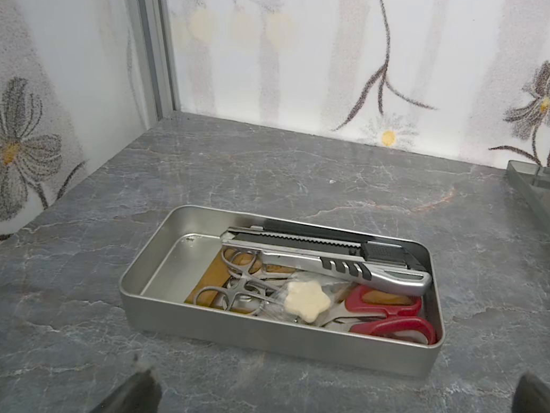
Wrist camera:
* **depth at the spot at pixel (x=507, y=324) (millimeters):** 234
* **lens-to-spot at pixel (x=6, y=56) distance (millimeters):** 315
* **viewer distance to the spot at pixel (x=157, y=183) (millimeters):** 364
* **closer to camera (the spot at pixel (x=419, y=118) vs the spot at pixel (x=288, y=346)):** spot at pixel (x=288, y=346)
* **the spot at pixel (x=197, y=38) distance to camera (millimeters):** 473
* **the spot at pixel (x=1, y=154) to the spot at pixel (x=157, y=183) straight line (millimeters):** 116
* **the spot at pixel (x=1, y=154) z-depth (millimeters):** 325
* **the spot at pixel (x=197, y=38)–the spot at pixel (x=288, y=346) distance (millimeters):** 395
